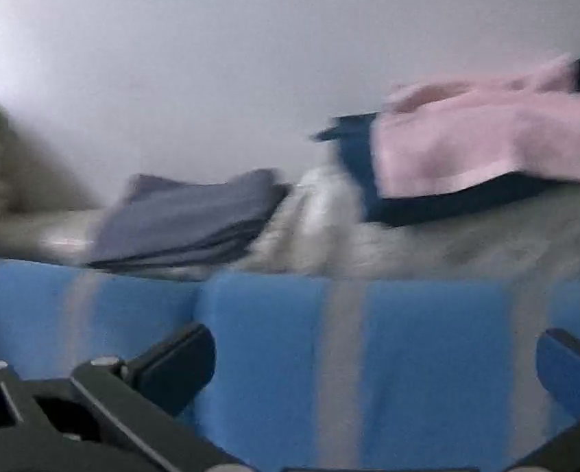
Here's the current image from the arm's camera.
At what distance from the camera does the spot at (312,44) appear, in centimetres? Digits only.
75.1
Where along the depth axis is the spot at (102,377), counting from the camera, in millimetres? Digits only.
88
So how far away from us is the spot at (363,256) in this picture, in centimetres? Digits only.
64.0
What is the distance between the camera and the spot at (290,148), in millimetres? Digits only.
820
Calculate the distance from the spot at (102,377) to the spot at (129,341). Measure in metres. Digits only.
0.590
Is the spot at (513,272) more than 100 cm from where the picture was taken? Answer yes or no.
no
